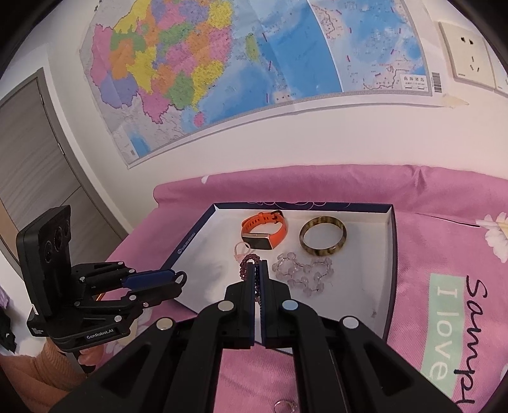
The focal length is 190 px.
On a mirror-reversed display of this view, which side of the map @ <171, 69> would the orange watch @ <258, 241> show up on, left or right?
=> Left
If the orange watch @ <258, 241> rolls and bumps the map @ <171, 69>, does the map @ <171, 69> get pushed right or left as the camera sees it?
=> Left
